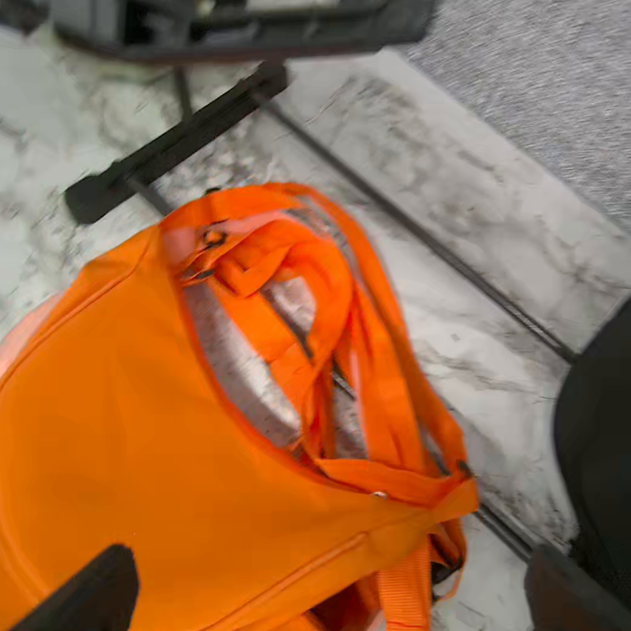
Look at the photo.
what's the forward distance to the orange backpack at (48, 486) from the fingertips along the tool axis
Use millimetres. The approach depth from the fingertips to the orange backpack is about 127 mm.
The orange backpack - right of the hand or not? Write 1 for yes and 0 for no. 0
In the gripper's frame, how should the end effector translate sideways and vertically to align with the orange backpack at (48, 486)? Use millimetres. To center the orange backpack at (48, 486) on the tool axis, the gripper moves 182 mm to the left and 102 mm down.
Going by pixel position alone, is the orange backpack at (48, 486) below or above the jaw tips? The orange backpack at (48, 486) appears above the jaw tips in the picture.
